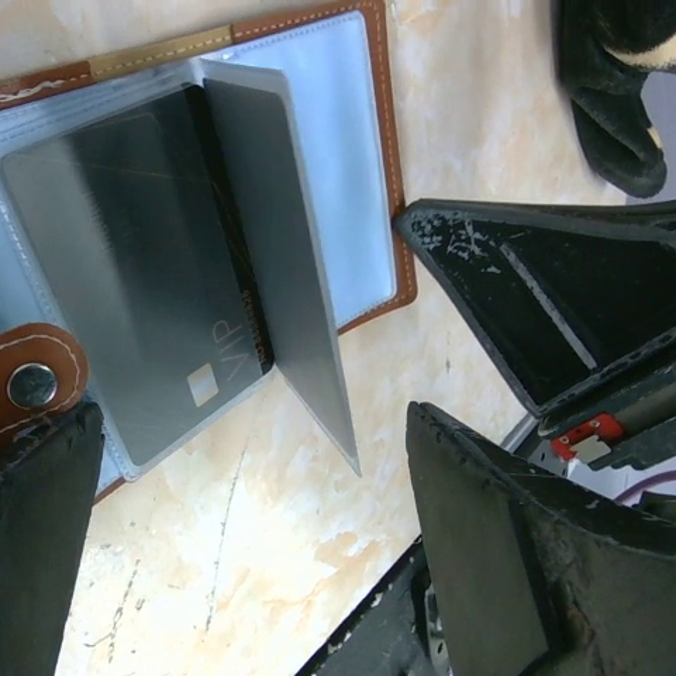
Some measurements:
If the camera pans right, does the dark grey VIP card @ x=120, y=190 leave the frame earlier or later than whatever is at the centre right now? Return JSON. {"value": "earlier"}
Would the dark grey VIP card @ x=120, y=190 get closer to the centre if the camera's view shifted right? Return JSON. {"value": "no"}
